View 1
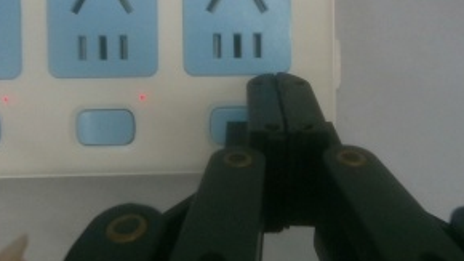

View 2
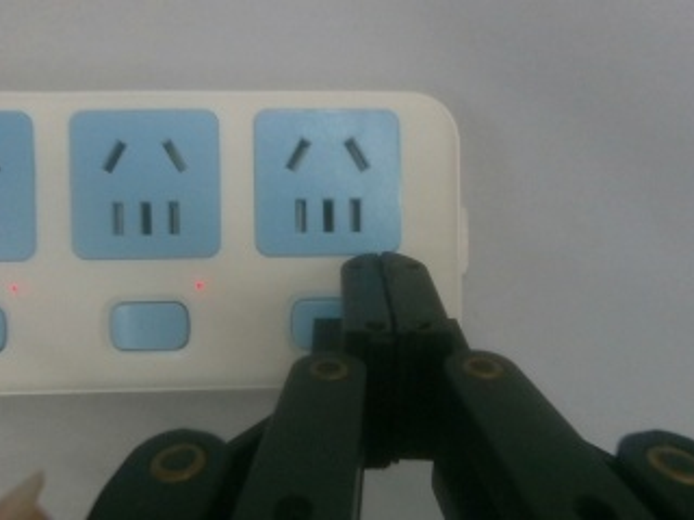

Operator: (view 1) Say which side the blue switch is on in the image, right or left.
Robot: left
